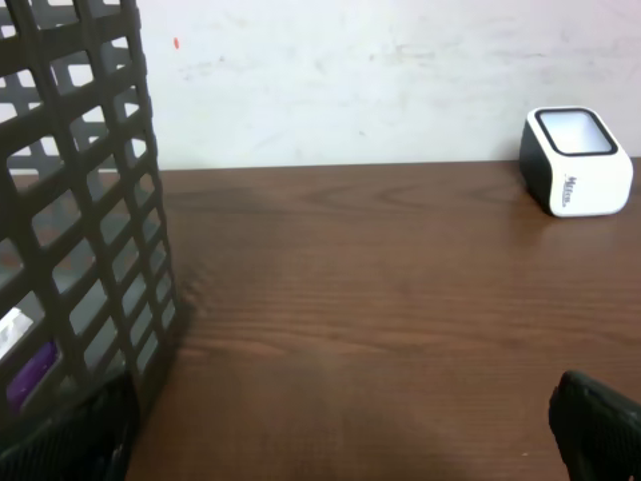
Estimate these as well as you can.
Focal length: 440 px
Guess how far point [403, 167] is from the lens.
Depth: 595 mm.
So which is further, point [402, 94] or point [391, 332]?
That would be point [402, 94].
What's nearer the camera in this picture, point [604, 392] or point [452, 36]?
Point [604, 392], I think.
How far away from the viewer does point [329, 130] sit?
Point [329, 130] sits about 591 mm away.
